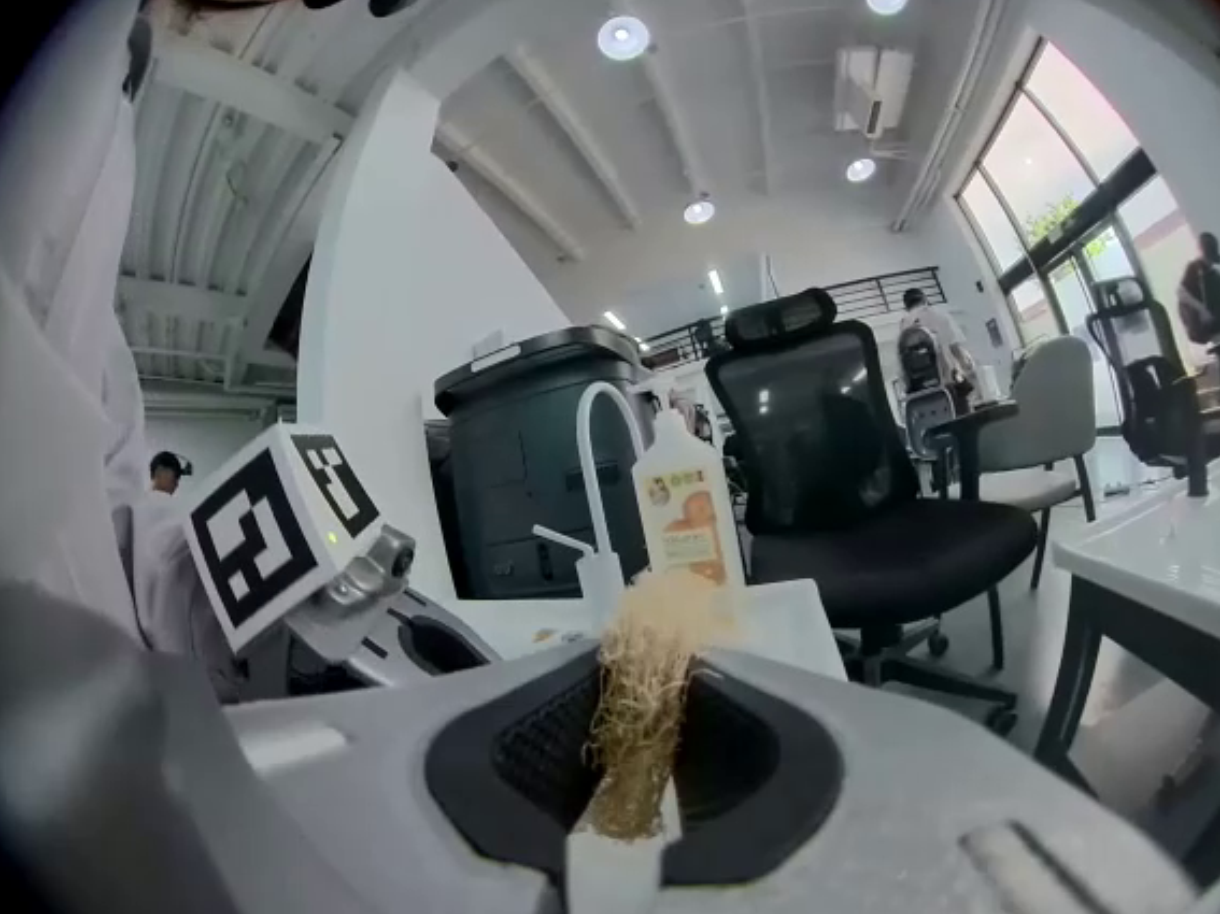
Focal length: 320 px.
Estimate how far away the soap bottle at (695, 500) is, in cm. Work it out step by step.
Real span ~ 9.8 cm
Endpoints: (639, 512), (728, 494)
Apparent span = sqrt((728 - 639)**2 + (512 - 494)**2) = 91 px
Distance = focal length * real span / apparent span = 320 * 9.8 / 91 = 34.5 cm
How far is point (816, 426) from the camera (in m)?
0.847
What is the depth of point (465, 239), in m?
2.068
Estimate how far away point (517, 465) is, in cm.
70.1
